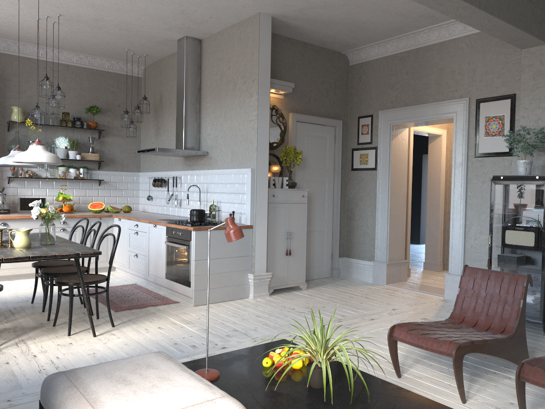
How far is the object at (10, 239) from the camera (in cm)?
402.6
